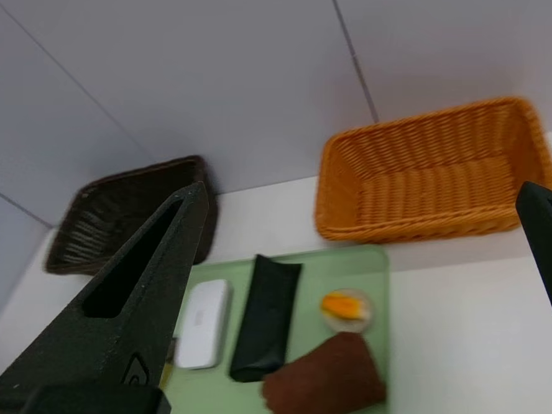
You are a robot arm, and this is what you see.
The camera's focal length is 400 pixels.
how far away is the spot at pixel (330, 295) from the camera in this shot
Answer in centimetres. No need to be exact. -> 50 centimetres.
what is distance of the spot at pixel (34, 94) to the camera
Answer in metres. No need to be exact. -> 0.67 metres.
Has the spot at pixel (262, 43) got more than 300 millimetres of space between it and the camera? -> Yes.
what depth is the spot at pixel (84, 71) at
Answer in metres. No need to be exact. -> 0.62 metres.
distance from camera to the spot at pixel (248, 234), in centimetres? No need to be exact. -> 69 centimetres.
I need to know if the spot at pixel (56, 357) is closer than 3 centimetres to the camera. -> No.
